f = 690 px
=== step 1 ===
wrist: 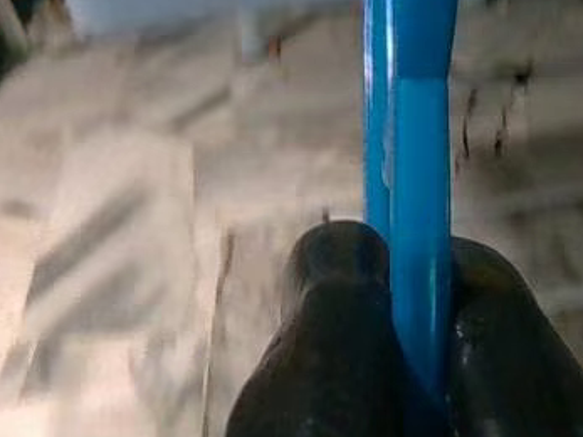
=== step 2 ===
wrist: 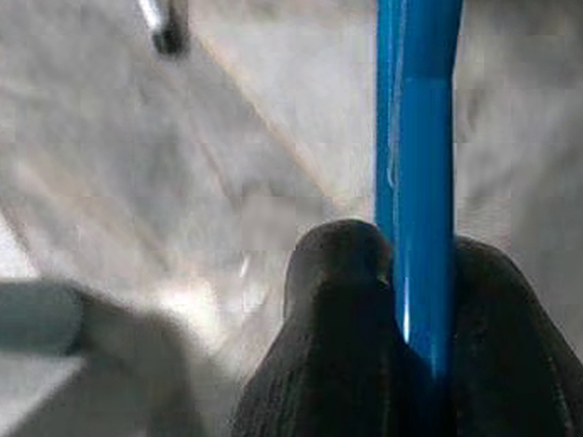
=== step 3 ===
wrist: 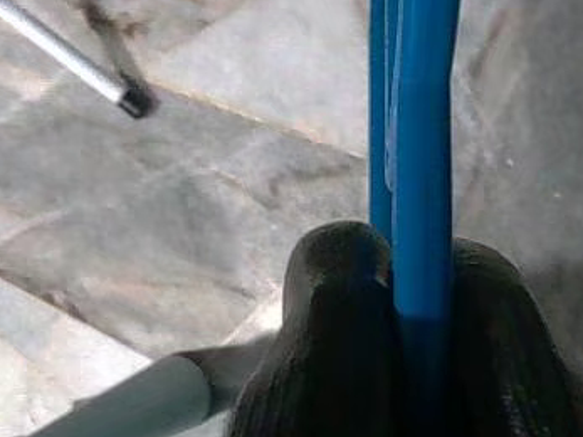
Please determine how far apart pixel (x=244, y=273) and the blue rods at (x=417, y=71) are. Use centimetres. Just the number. 70.5
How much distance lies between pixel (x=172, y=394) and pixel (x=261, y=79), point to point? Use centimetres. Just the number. 35.0
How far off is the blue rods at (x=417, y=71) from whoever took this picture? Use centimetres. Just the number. 6.7
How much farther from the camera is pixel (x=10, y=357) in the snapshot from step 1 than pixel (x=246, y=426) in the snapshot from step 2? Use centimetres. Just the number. 111.6
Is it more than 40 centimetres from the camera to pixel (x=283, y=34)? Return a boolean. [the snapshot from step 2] True
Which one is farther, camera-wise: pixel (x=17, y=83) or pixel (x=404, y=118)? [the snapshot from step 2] pixel (x=17, y=83)
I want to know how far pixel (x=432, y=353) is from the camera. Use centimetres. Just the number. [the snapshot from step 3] 6.6
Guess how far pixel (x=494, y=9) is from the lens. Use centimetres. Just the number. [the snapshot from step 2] 73.5
